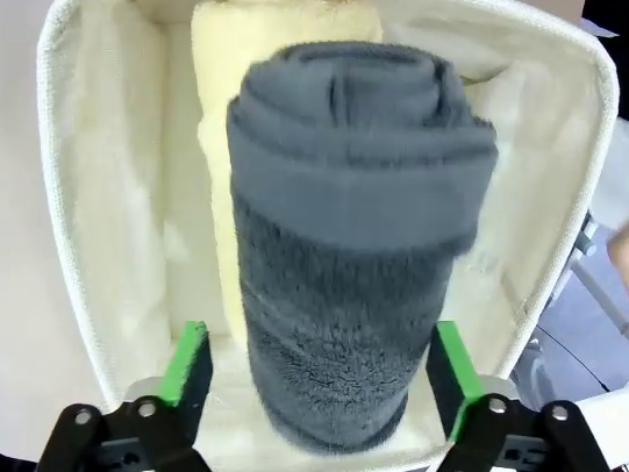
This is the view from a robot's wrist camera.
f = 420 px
1. From the viewpoint of this shot, is the grey towel at x=348, y=241 under 200 mm away? Answer in JSON.
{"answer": true}
2. What is the distance between the camera and the spot at pixel x=7, y=41? Give it in mm. Answer in JSON.
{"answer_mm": 186}
3. Depth reading at the spot at pixel x=504, y=187? Give it in mm. Answer in JSON.
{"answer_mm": 235}
4. Is the spot at pixel x=194, y=167 out past 600 mm from the camera? Answer in JSON.
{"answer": false}
5. Estimate the true distance between the grey towel at x=348, y=241 and the spot at pixel x=194, y=167. Give it in mm. Answer in JSON.
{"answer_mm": 170}
6. How far off is the spot at pixel x=206, y=221 from whoever took this picture? Give it in mm. Answer in JSON.
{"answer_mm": 272}
7. The spot at pixel x=464, y=394 is less than 200 mm from camera, true? Answer in JSON.
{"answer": true}
